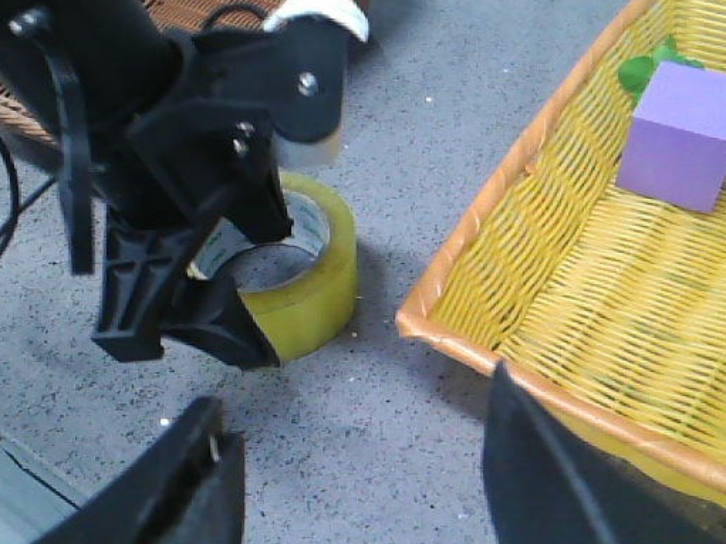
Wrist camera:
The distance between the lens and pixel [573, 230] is 0.429 m.
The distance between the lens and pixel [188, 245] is 0.268 m.
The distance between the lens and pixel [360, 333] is 0.405 m.
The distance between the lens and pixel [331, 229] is 0.393 m.
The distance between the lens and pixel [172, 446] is 0.093 m.
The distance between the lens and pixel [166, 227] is 0.274 m.
